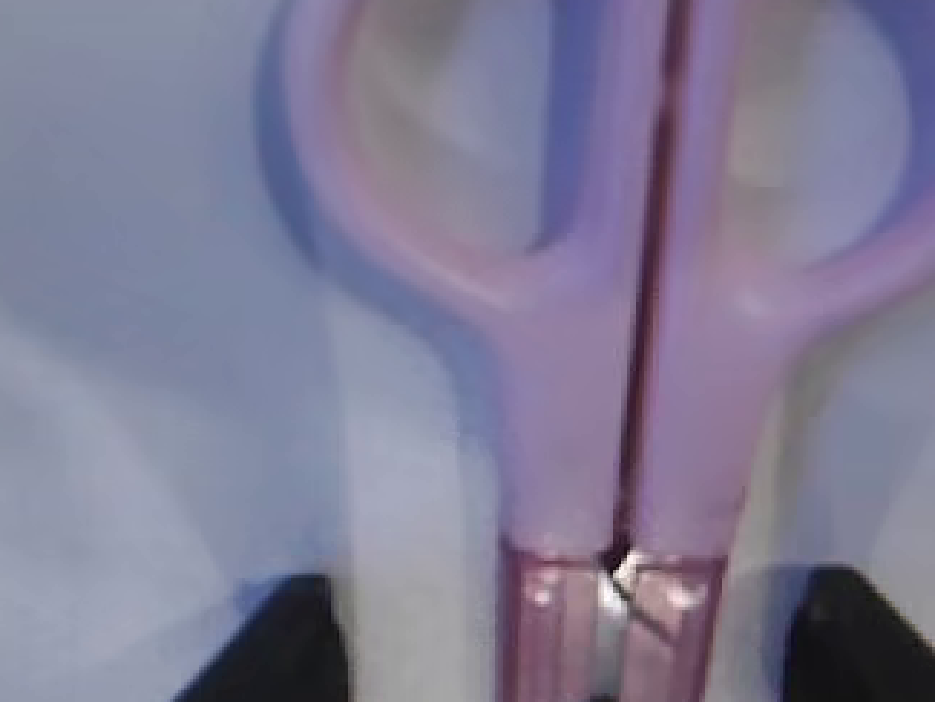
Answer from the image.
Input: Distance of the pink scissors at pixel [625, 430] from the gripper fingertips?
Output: around 20 millimeters
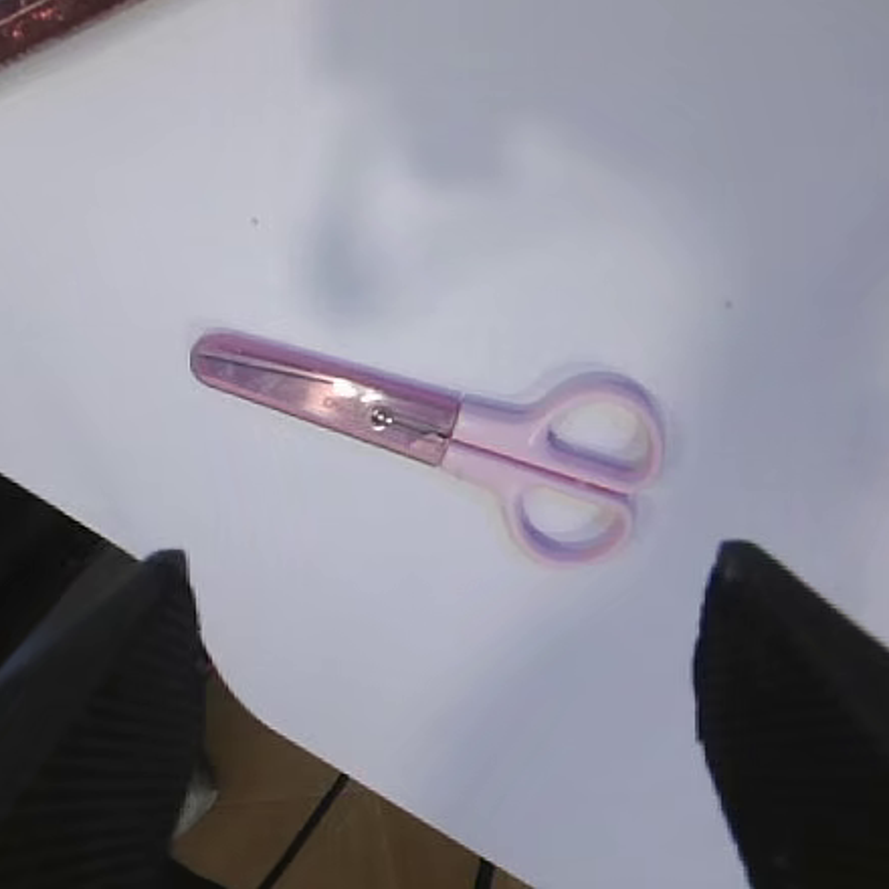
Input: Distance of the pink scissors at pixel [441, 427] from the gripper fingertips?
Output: around 132 millimeters
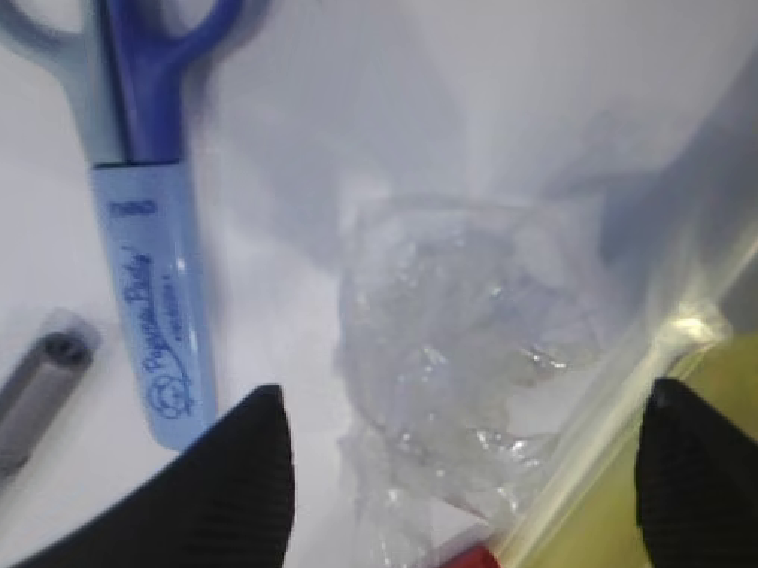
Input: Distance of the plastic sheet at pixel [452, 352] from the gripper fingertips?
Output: around 49 millimeters
